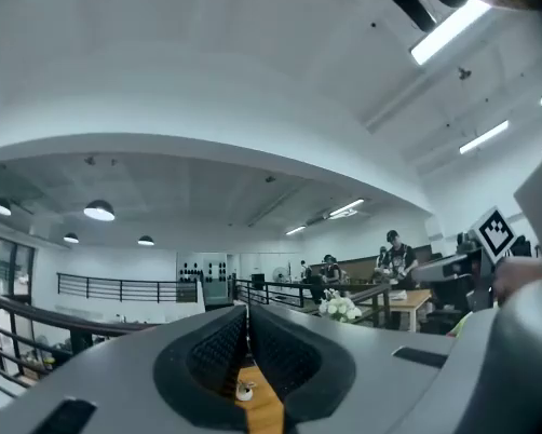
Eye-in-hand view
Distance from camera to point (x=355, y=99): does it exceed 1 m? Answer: yes
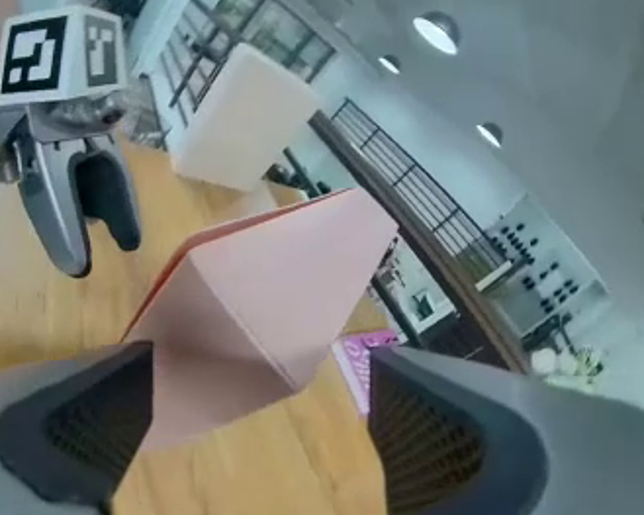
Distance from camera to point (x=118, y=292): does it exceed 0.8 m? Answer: no
